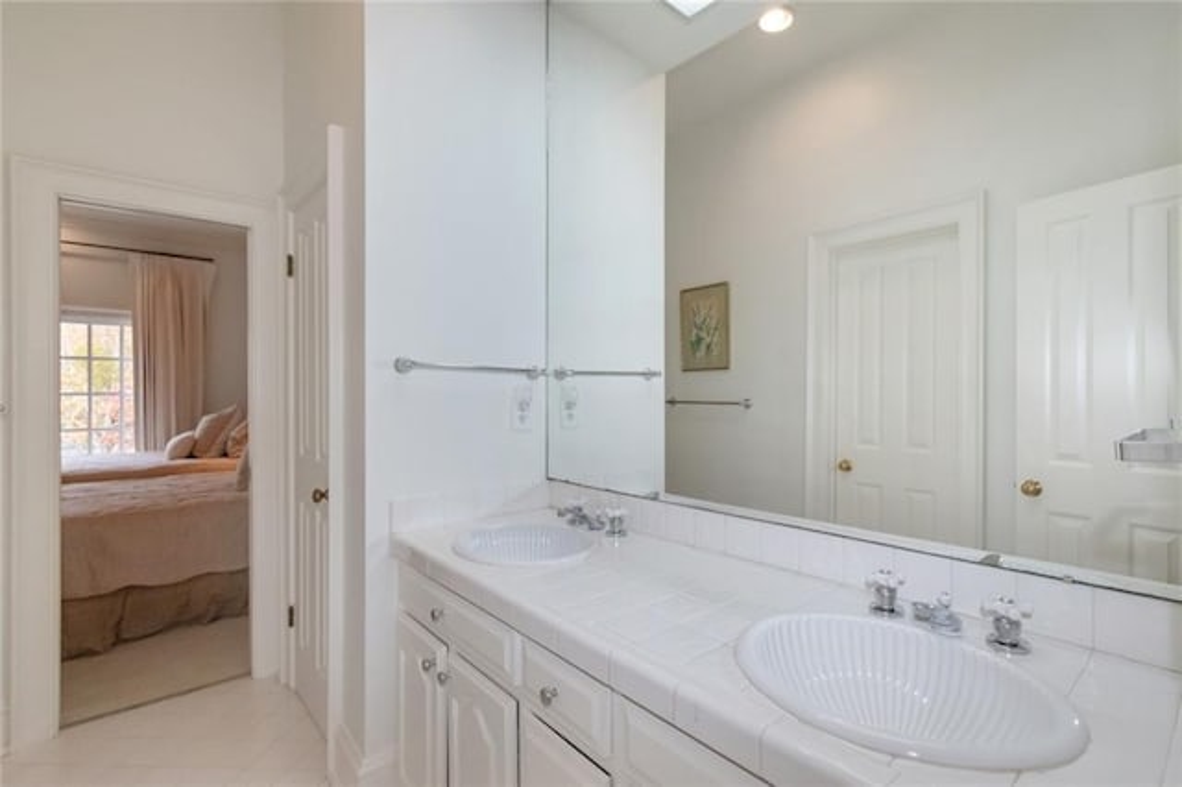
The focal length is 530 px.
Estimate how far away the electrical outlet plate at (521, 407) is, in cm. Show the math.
Edges: (523, 383), (521, 432)
Actual size ≈ 17.2 cm
Size in the image = √((523 - 521)² + (432 - 383)²) = 49 px
Depth = focal length · actual size / size in the image = 530 · 17.2 / 49 = 186.0 cm
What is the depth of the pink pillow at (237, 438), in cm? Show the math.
Edges: (241, 421), (235, 458)
Actual size ≈ 31.3 cm
Size in the image = √((241 - 235)² + (458 - 421)²) = 37 px
Depth = focal length · actual size / size in the image = 530 · 31.3 / 37 = 448.4 cm
